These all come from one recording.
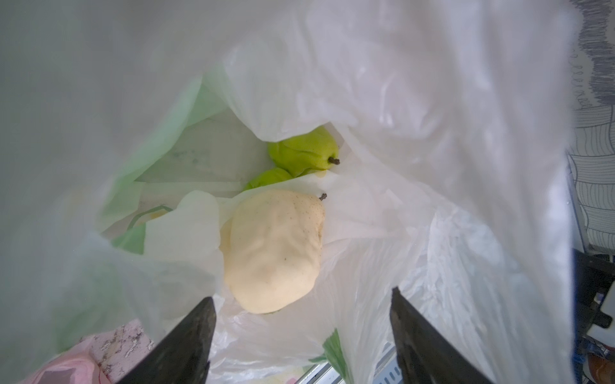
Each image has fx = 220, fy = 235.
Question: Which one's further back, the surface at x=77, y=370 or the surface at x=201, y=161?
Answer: surface at x=201, y=161

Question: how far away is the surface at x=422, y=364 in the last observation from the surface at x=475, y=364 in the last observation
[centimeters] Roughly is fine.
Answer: 27

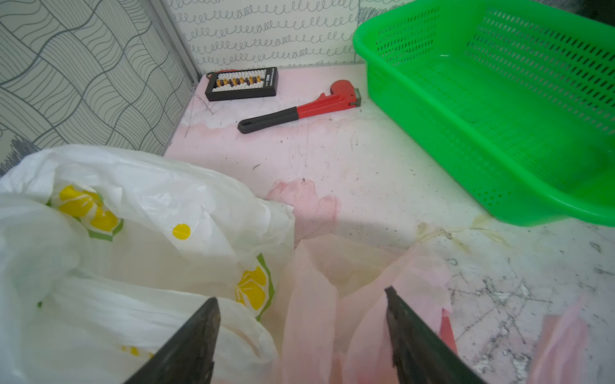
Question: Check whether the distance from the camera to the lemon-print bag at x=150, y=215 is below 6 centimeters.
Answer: no

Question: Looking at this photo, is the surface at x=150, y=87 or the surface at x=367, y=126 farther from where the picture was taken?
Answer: surface at x=150, y=87

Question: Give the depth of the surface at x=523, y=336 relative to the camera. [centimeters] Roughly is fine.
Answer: 20

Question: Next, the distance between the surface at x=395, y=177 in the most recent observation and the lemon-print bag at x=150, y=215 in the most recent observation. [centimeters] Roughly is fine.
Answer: 29

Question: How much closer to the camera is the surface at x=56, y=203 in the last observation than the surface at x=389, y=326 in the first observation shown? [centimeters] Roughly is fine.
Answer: 11

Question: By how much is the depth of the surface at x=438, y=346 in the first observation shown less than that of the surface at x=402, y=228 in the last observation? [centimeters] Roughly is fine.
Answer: 20

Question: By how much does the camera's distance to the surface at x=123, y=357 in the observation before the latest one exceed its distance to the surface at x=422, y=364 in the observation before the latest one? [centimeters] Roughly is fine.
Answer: 16

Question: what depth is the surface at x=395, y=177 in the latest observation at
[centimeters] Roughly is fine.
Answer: 31

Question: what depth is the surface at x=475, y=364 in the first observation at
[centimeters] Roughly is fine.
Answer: 24

